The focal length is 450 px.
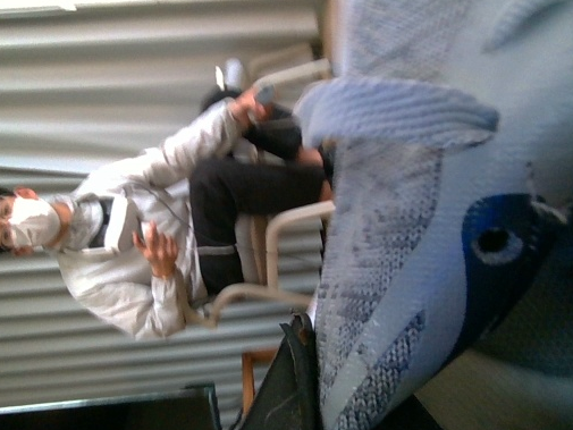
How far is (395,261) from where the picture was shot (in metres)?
0.07

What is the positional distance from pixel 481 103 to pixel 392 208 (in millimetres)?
20

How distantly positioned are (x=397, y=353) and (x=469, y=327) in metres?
0.01

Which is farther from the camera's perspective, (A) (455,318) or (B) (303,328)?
(B) (303,328)

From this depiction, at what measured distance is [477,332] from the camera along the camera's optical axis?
65 mm

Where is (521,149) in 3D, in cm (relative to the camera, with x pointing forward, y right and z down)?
(6.5, 3.4, -0.9)

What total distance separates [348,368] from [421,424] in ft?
0.04

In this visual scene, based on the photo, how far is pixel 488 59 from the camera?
0.239 ft

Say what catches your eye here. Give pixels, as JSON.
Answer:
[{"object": "masked seated person", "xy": [131, 247]}, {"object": "corrugated wall", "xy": [85, 78]}]

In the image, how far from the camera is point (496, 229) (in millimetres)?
64

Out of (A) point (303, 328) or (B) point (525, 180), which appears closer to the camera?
(B) point (525, 180)

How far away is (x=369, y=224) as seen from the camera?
0.228ft

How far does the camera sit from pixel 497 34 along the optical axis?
0.242 feet

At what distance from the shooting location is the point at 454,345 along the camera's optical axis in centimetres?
6.4

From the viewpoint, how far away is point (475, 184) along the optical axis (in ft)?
0.21

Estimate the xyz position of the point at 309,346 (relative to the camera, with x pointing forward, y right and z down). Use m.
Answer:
(0.081, 0.004, 0.024)

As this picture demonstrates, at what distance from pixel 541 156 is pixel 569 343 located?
5.1cm
